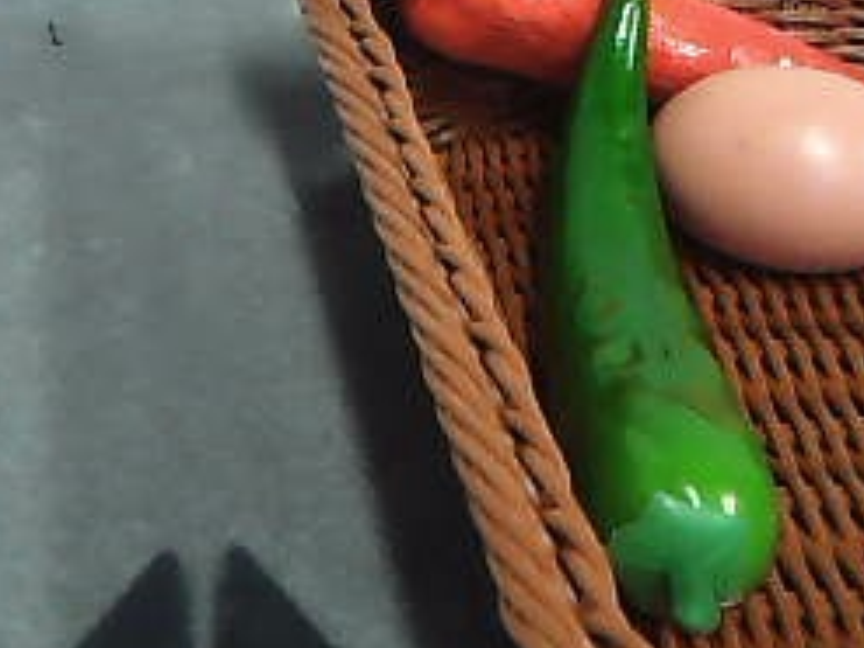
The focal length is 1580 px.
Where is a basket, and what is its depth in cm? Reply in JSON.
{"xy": [459, 313], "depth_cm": 25.5}
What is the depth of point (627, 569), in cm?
25.7
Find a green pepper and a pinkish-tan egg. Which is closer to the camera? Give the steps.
Green pepper: pixel (645, 390), depth: about 27.0 cm
Pinkish-tan egg: pixel (792, 173), depth: about 33.2 cm
Depths: 27.0 < 33.2
Closer to the camera: green pepper
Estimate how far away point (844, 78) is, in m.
0.350
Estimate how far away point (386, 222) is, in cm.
28.1
